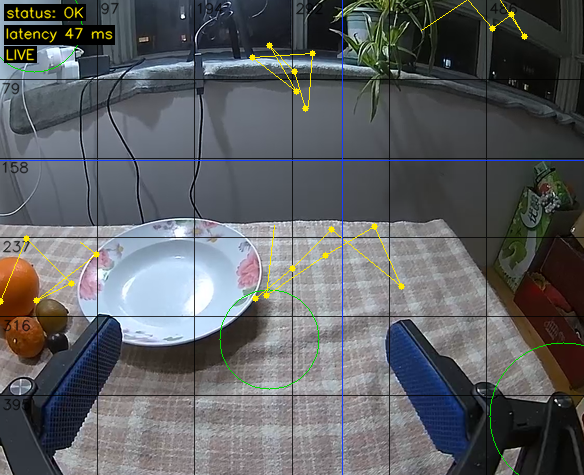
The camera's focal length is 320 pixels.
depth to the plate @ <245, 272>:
297 mm.
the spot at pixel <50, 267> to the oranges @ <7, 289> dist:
105 mm.
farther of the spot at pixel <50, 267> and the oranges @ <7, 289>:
The spot at pixel <50, 267>.
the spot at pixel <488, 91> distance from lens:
506 mm.
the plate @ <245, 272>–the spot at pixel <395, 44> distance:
373 mm.
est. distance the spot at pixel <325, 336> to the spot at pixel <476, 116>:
539 mm.
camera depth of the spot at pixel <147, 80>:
435 mm.
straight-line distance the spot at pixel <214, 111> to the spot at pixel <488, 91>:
535 mm.
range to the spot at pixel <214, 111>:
494 mm.
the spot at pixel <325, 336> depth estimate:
270 mm.
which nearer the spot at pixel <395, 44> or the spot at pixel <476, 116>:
The spot at pixel <395, 44>.
